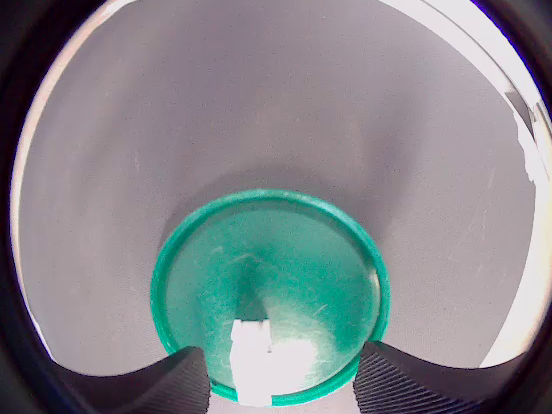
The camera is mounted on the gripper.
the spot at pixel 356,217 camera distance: 10 cm
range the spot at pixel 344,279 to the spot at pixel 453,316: 7 cm
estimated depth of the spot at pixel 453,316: 9 cm
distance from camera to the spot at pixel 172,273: 9 cm
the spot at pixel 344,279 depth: 9 cm
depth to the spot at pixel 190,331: 9 cm
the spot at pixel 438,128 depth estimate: 10 cm
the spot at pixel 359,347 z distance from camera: 9 cm
